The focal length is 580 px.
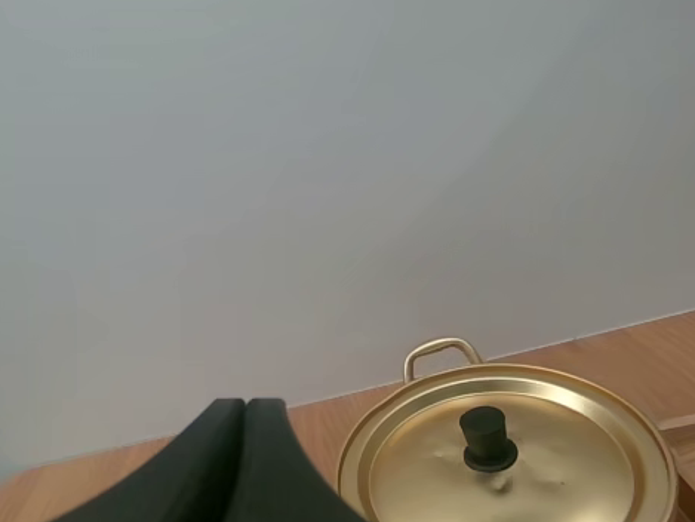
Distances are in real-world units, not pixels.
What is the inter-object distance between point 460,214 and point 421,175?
4.6cm

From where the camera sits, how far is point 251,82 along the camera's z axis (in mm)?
413

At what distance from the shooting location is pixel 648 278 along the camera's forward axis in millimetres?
507

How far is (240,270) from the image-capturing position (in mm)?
470

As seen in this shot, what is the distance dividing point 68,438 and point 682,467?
491mm

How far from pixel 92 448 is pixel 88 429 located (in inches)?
0.89

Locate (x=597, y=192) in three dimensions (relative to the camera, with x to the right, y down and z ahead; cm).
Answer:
(19.9, -5.5, 47.2)

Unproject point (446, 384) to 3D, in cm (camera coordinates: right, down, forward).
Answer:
(6.4, 8.0, 37.5)

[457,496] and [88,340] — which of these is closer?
[457,496]

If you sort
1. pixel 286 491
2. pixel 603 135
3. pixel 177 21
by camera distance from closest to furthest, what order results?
1. pixel 286 491
2. pixel 177 21
3. pixel 603 135

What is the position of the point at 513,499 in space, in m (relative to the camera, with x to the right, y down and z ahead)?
(0.080, 0.115, 0.279)

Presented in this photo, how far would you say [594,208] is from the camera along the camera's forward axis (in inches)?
18.82

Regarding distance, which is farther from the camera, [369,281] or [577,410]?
[369,281]

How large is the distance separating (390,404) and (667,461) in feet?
0.508

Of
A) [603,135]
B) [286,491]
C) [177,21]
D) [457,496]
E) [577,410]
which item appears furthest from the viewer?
[603,135]

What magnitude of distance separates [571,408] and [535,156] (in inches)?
8.03

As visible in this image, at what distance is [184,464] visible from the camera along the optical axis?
85 mm

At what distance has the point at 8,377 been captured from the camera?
19.19 inches

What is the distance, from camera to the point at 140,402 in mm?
510

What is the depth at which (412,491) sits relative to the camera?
0.302m

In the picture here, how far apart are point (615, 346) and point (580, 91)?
0.215 m

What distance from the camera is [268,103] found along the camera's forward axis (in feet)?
1.378

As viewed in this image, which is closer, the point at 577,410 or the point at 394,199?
the point at 577,410
